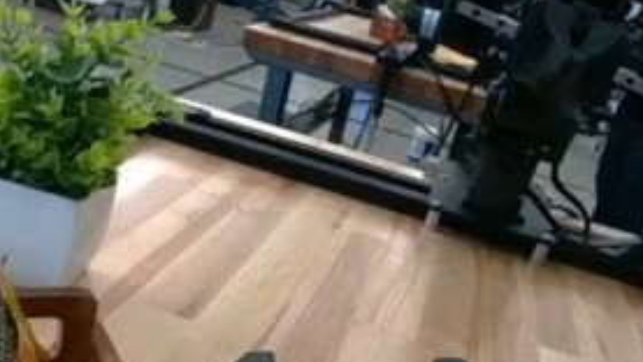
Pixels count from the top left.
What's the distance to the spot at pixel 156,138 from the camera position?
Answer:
Somewhere near 844 mm.
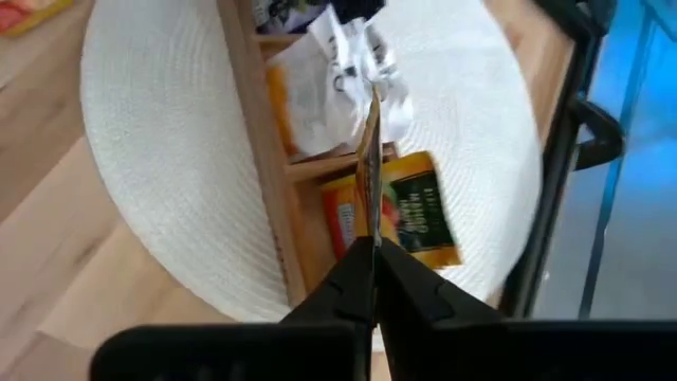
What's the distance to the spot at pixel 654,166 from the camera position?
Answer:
Somewhere near 1956 mm.
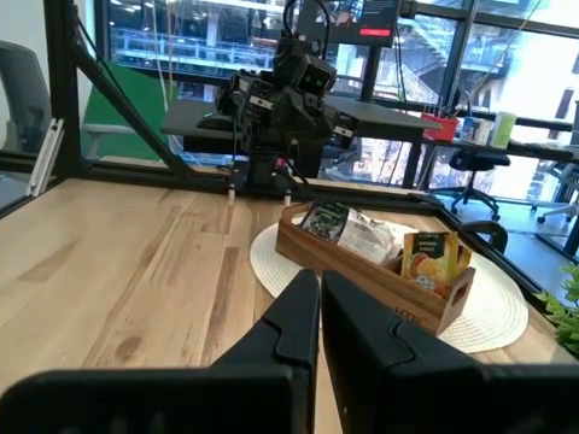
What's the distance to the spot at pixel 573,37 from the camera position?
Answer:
Somewhere near 3445 mm.
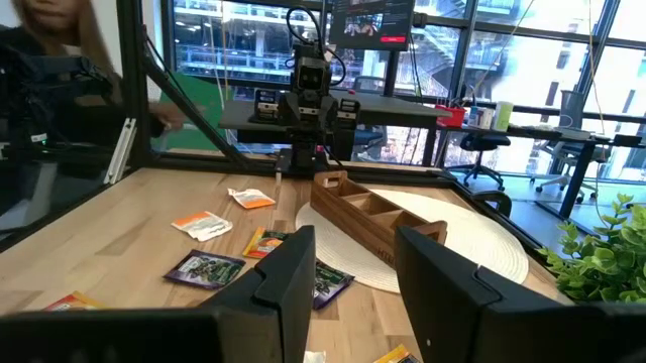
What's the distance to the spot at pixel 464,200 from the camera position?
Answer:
Somewhere near 730 mm.
